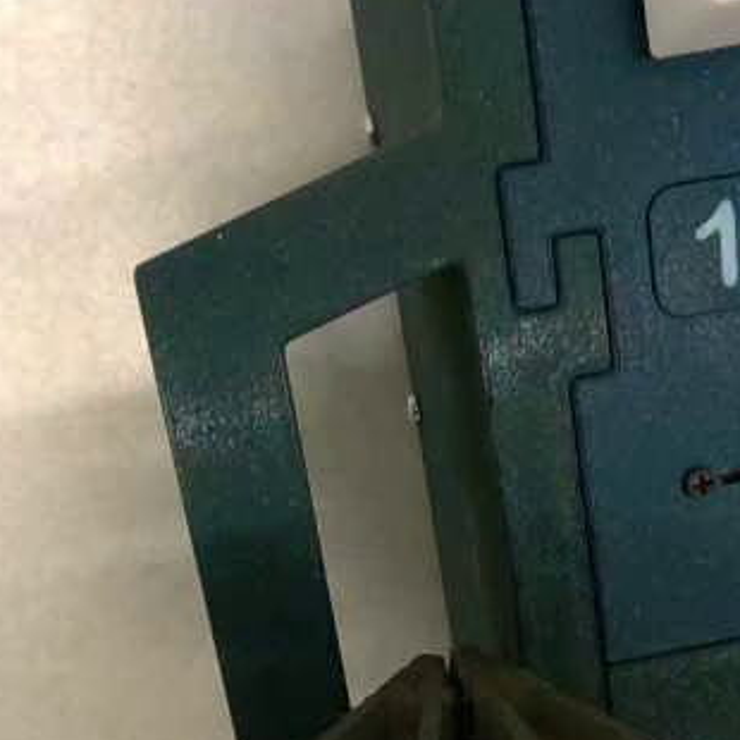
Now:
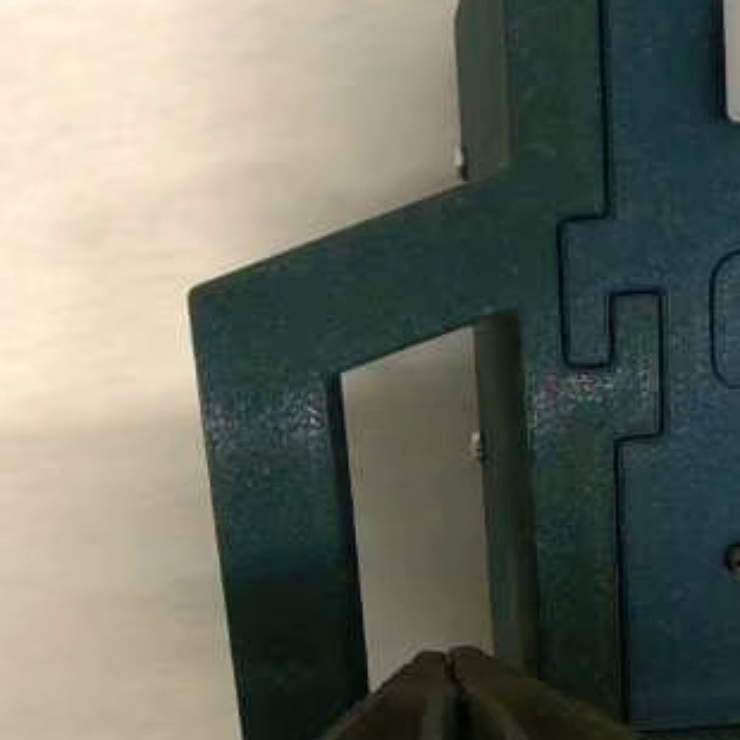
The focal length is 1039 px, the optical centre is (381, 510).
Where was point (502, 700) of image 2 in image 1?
on the gripper
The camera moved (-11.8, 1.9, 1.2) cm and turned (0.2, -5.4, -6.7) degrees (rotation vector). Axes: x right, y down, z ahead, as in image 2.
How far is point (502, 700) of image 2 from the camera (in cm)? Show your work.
In image 1: it moves with the camera, so can't triangulate
Depth: about 11.5 cm
